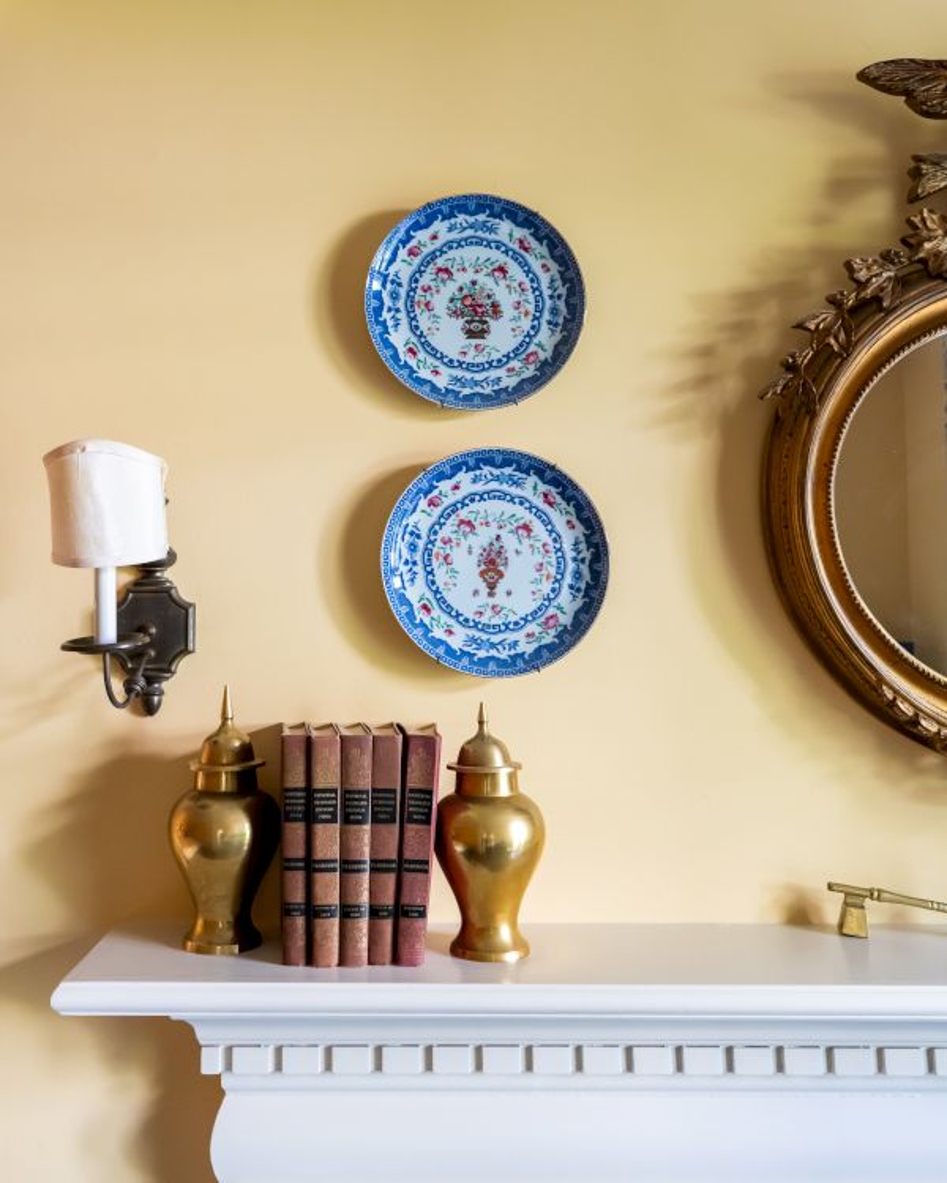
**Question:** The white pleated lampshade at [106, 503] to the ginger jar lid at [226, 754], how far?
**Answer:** 0.27 m

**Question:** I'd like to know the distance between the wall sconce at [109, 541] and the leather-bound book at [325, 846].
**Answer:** 0.36 m

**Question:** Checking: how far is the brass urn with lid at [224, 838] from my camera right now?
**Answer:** 1.42 m

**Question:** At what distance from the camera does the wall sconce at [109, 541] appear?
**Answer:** 1.39 m

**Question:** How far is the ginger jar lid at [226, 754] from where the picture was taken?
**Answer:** 1.44 m

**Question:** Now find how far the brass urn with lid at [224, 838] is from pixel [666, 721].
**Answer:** 0.47 m

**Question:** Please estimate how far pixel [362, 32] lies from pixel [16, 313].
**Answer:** 0.48 m

